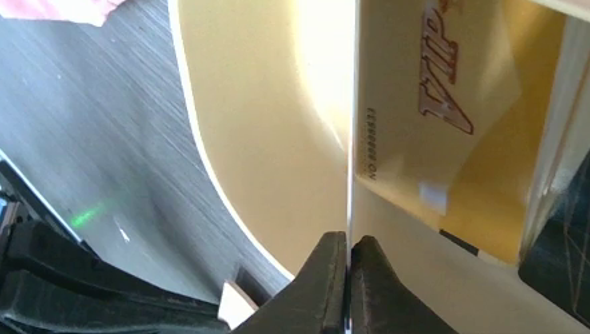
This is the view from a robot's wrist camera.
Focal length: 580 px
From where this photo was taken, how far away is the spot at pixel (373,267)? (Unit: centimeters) Somewhere near 11.0 centimeters.
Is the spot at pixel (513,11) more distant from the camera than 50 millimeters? Yep.
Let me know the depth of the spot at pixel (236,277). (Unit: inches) Depth: 12.4 inches.
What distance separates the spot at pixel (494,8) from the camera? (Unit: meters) Close to 0.110 meters.
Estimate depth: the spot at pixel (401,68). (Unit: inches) 5.1 inches from the camera.
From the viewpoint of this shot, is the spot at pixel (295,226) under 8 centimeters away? Nope.
